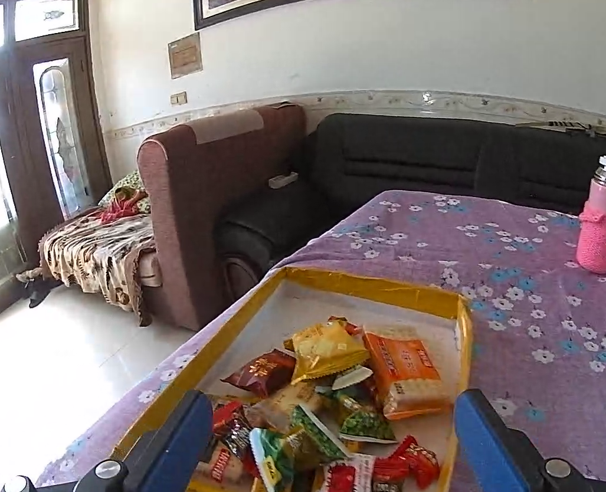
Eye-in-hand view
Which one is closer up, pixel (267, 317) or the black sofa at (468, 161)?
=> pixel (267, 317)
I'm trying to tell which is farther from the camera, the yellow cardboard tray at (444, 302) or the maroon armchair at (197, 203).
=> the maroon armchair
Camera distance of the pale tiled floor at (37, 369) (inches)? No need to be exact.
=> 58 inches
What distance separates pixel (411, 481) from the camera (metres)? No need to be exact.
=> 0.21 metres
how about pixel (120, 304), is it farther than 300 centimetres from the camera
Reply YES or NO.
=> NO
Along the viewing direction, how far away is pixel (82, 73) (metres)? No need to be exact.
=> 2.54 metres
